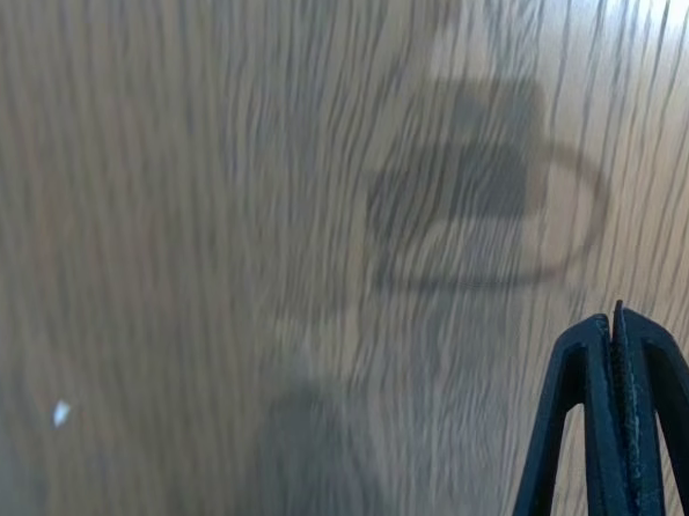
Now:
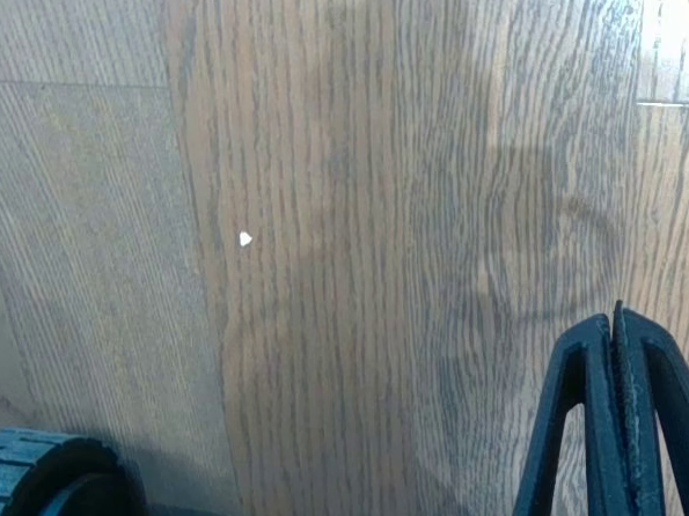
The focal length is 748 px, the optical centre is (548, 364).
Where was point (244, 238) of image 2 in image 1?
[61, 410]
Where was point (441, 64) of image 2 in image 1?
[288, 239]
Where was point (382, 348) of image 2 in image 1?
out of view
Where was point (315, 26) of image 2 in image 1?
[129, 191]
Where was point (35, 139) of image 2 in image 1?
out of view
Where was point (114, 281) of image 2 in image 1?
out of view
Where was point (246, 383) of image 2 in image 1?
out of view
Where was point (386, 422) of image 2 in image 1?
out of view
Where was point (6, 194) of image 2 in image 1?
out of view
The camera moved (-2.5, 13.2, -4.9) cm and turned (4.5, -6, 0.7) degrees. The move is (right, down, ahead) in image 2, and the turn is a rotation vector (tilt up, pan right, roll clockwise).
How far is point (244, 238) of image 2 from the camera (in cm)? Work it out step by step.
Same point in image 1: (61, 410)
Lens distortion: small
Without the rotation = (61, 410) rotated by (-4.5, 6, -0.7) degrees = (163, 470)
Disparity in y = 470 − 238 = 232 px
Pixels from centre = 470 − 364 = 106 px
Depth = (focal length × move down − pixels from centre × move ahead) / disparity = (748 × 13.2 − 106 × (-4.9)) / 232 = (9873.6 − (-519.4)) / 232 = 10393 / 232 = 44.8 cm
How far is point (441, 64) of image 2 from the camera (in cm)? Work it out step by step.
Same point in image 1: (288, 239)
Lens distortion: small
Without the rotation = (288, 239) rotated by (-4.5, 6, -0.7) degrees = (374, 304)
Disparity in y = 304 − 64 = 240 px
Pixels from centre = 304 − 364 = -60 px
Depth = (focal length × move down − pixels from centre × move ahead) / disparity = (748 × 13.2 − (-60) × (-4.9)) / 240 = (9873.6 − 294) / 240 = 9579.6 / 240 = 39.9 cm
